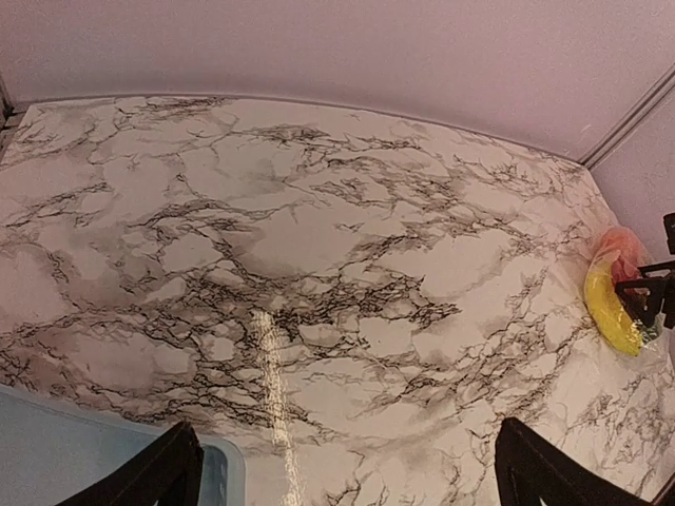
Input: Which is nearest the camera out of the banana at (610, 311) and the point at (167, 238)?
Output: The point at (167, 238).
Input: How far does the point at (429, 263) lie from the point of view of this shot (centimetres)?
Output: 40.1 centimetres.
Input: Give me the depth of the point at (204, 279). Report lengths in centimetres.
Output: 31.0 centimetres.
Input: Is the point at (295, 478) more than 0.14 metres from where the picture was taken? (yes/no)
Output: Yes.
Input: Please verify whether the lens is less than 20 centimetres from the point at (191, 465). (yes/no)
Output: Yes.
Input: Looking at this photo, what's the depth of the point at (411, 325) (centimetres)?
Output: 35.4 centimetres.
